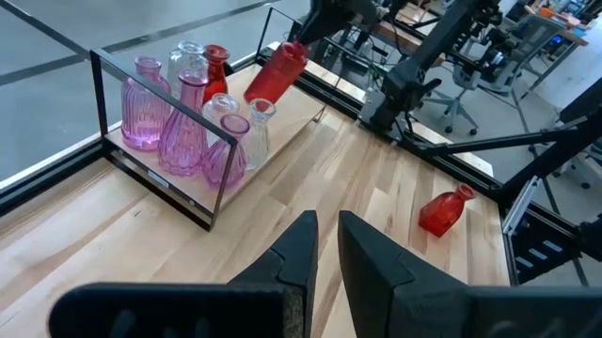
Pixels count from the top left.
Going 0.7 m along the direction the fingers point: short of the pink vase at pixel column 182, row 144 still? Nope.
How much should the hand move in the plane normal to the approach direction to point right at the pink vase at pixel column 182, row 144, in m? It's 0.171 m to the left and 0.048 m down.
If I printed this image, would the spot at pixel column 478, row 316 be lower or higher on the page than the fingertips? In the image, the spot at pixel column 478, row 316 appears lower than the fingertips.
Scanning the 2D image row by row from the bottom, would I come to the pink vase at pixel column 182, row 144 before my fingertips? Nope.
